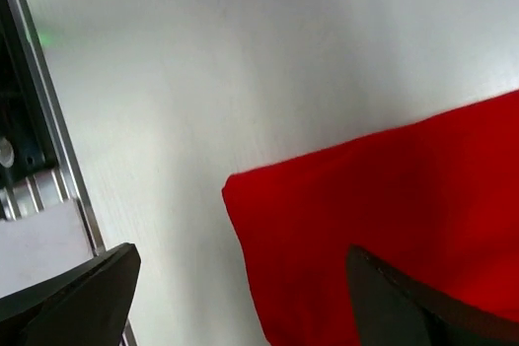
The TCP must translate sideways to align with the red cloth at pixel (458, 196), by 0.088 metres right.
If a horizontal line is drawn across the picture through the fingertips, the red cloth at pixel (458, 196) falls above it.
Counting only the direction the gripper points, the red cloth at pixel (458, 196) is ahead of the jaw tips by 0.022 metres.
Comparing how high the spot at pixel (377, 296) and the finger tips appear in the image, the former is lower.
